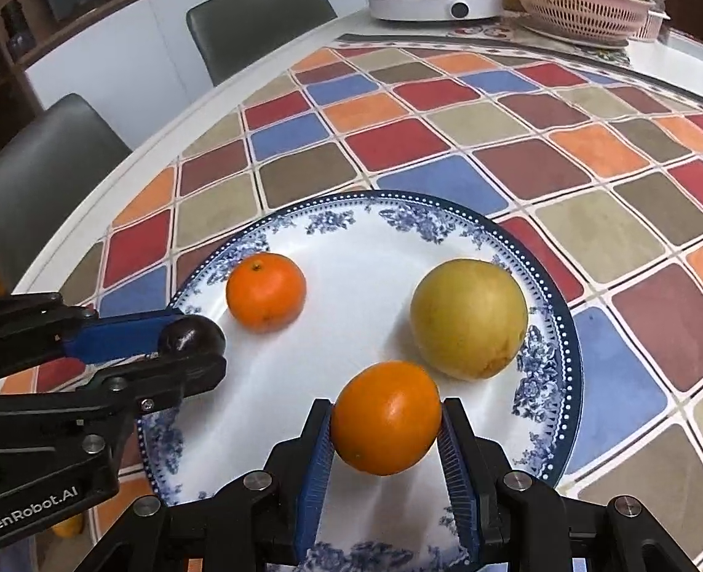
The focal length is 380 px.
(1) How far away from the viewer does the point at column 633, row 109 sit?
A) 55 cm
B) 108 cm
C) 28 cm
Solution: C)
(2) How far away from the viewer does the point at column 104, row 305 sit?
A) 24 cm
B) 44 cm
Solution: A)
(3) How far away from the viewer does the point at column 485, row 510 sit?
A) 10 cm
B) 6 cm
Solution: B)
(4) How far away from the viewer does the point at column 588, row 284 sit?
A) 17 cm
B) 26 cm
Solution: A)
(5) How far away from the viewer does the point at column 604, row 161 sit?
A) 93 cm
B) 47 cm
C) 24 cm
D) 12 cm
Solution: C)
